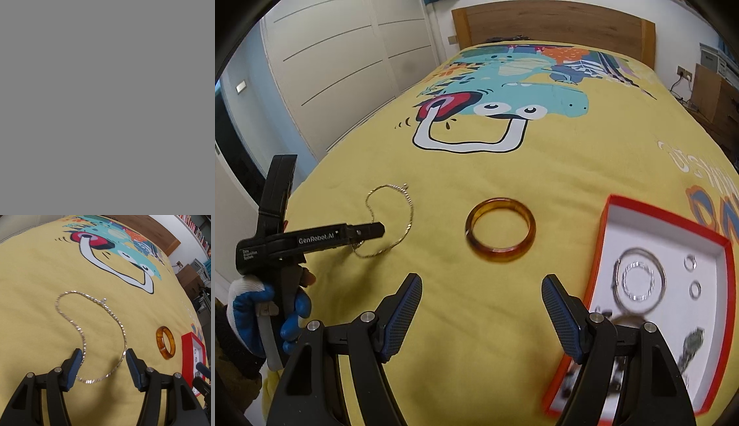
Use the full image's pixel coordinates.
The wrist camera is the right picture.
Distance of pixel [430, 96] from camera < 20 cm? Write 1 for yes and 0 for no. 0
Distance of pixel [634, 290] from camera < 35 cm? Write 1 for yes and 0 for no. 1
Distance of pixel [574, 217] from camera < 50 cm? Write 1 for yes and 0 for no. 1
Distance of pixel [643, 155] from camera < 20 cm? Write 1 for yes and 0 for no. 0
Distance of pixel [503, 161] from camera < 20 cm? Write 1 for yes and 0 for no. 0
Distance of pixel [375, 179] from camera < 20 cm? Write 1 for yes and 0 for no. 0
